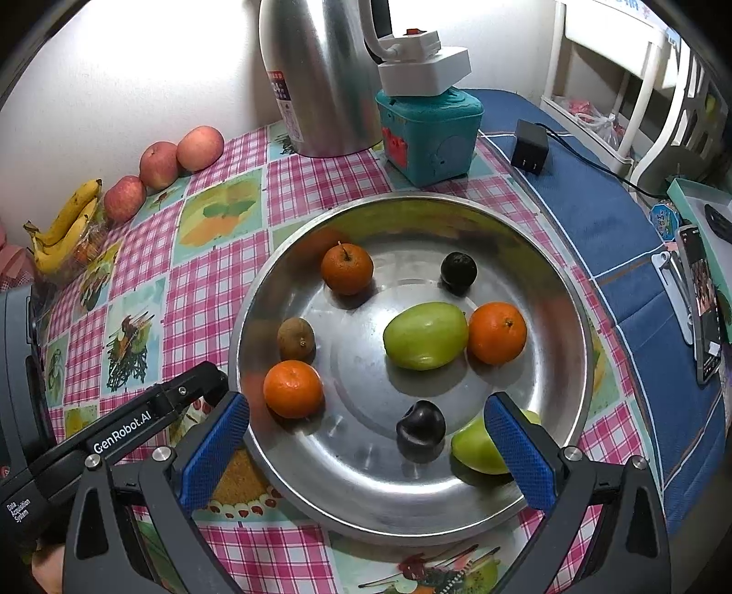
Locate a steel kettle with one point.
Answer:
[320,73]

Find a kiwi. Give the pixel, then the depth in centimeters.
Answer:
(296, 339), 17.8 centimeters

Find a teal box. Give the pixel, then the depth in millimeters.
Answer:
[430,133], 190 millimeters

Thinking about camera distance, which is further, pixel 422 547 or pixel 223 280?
pixel 223 280

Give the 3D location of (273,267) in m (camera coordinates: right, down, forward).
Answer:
(-0.065, -0.033, 0.191)

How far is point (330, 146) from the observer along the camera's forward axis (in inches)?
10.95

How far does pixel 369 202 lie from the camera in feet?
0.67

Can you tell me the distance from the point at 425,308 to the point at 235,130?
0.43 metres

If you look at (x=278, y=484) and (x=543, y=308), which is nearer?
(x=278, y=484)

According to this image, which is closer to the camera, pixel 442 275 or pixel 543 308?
pixel 543 308

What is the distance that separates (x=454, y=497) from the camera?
138mm

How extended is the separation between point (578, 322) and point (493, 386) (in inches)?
2.91

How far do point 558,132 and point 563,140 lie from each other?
0.06 metres

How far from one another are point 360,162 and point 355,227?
0.398ft

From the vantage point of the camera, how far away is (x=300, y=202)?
0.26 m

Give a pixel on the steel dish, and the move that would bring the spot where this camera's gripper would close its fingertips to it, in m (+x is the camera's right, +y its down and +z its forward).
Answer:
[567, 293], offset (0.138, -0.051, 0.026)

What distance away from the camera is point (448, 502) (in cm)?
13.6

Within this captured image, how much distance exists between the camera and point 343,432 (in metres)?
0.17

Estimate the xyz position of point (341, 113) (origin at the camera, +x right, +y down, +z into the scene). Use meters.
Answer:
(-0.024, -0.215, 0.243)

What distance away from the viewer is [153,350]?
21.4 cm

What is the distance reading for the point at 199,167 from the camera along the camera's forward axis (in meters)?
0.32
